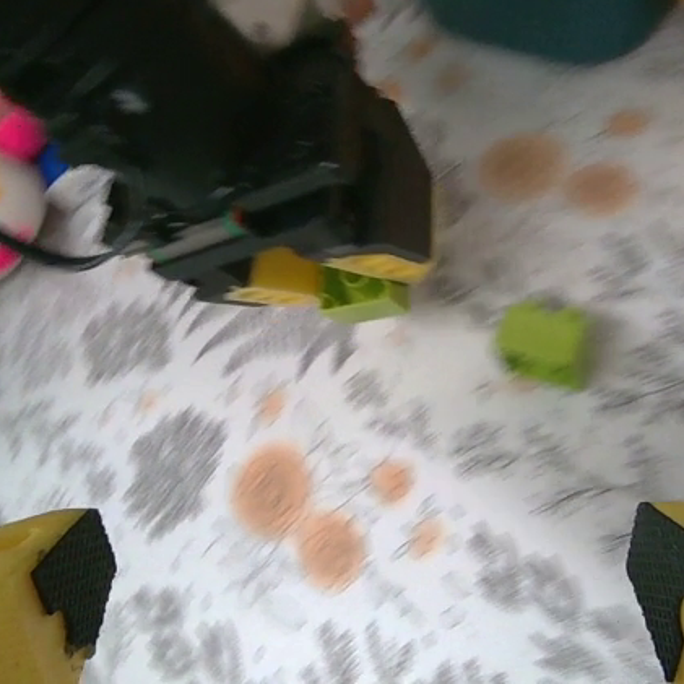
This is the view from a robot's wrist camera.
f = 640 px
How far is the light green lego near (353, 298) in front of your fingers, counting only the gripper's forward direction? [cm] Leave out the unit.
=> 15.1
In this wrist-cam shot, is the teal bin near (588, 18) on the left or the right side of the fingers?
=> right
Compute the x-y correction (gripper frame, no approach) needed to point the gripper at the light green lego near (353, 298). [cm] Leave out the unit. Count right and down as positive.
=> [-0.4, 3.3]
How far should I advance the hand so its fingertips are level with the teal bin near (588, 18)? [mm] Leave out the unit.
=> 245
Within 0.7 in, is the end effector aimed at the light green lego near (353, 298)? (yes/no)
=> no
